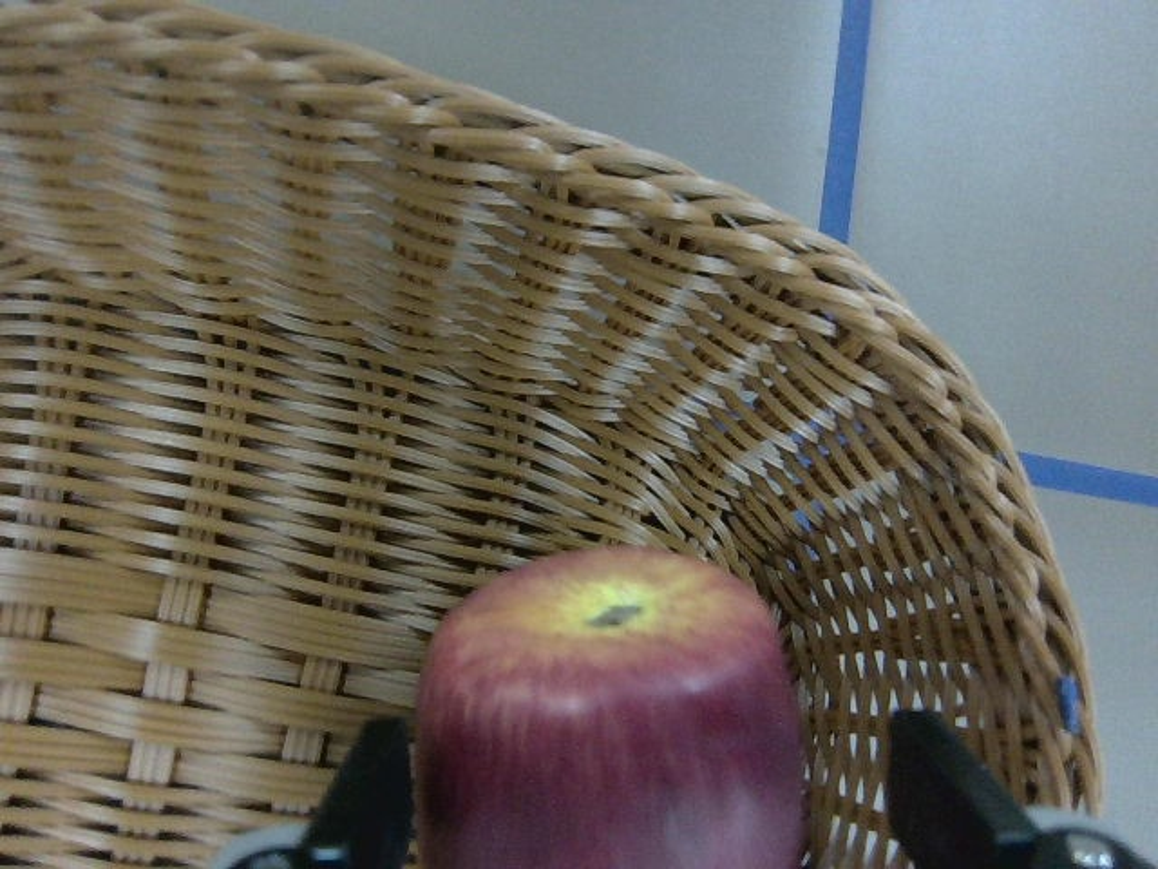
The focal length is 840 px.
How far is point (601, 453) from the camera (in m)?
0.221
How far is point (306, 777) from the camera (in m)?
0.192
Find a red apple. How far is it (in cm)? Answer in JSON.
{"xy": [608, 719], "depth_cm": 16.3}
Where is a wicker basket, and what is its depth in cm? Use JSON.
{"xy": [364, 335], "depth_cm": 20.6}
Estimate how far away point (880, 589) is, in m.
0.211
